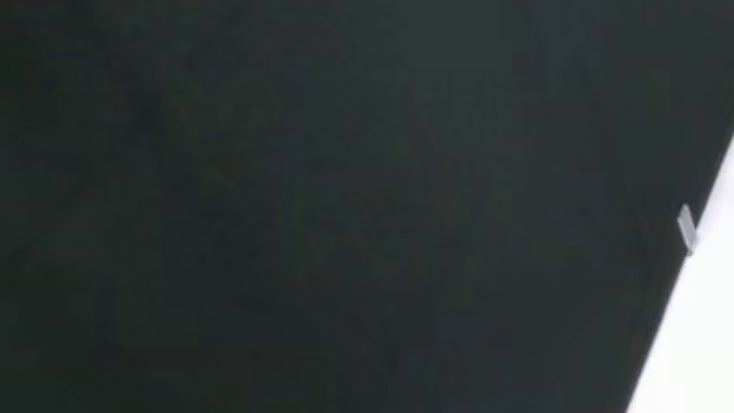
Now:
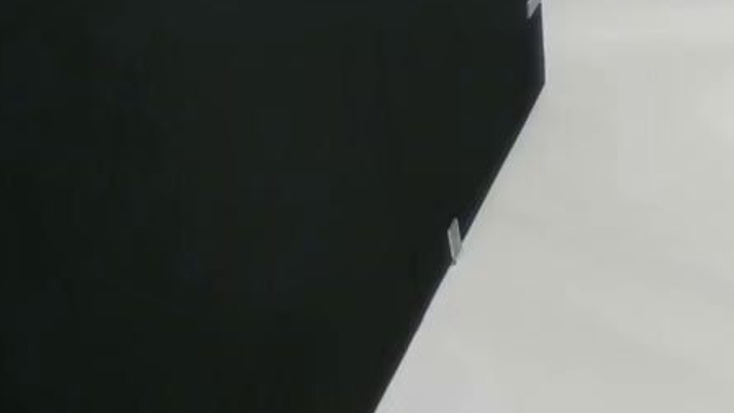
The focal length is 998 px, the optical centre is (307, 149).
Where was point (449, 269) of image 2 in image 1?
[686, 260]
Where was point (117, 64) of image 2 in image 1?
[297, 82]
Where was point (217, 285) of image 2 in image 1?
[430, 297]
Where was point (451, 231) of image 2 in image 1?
[681, 219]
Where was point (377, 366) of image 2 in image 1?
[619, 370]
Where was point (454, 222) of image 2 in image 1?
[684, 208]
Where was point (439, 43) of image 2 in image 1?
[639, 17]
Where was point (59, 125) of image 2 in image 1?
[248, 149]
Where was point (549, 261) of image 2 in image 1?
out of view
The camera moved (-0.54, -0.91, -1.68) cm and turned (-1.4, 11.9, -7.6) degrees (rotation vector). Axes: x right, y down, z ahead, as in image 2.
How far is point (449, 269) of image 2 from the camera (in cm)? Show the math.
In image 1: (686, 260)
Lens distortion: small
Corrected for the turn = (686, 260) rotated by (1.4, -11.9, 7.6) degrees = (448, 263)
Parallax in y = 263 - 269 = -6 px, too small to triangulate
Depth by eye: about 92.0 cm
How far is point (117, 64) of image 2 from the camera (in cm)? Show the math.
In image 1: (297, 82)
Lens distortion: small
Corrected for the turn = (297, 82) rotated by (1.4, -11.9, 7.6) degrees = (98, 41)
Parallax in y = 41 - 64 = -23 px
Pixels from centre = 41 - 149 = -108 px
Depth = (focal length * move down - pixels from centre * move ahead) / parallax = (998 * (-0.91) - (-108) * (-1.68)) / (-23) = (-908.18 - 181.44) / (-23) = -1089.62 / (-23) = 47.4 cm
